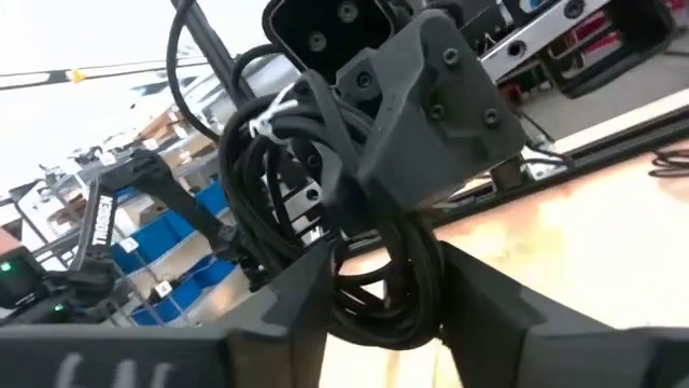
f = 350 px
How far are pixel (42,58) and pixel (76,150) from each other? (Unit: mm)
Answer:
755 mm
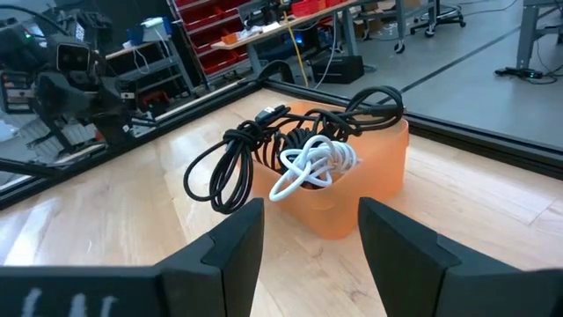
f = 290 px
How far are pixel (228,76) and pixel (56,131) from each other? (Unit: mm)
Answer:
2324 mm
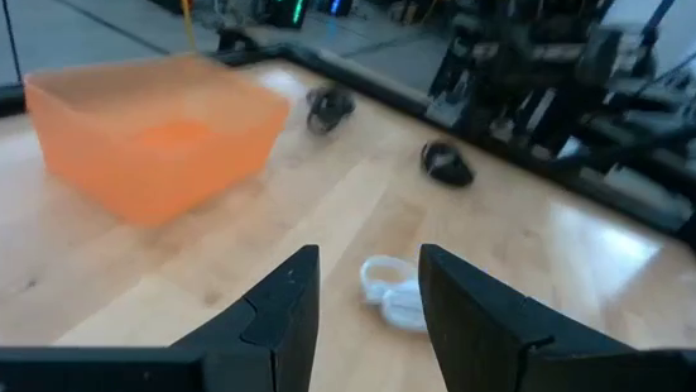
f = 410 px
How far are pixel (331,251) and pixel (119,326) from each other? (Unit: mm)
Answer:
161 mm
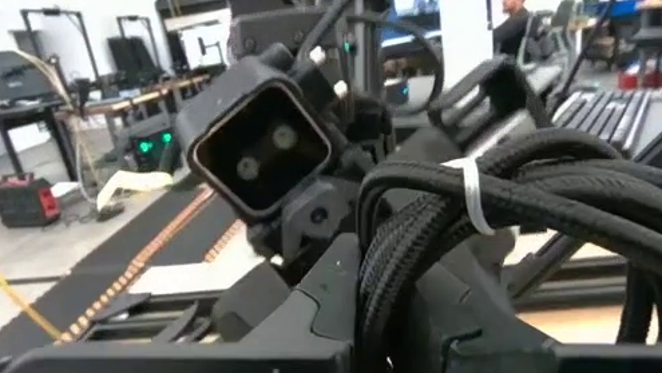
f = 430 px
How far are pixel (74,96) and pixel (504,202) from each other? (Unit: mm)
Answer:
4571 mm
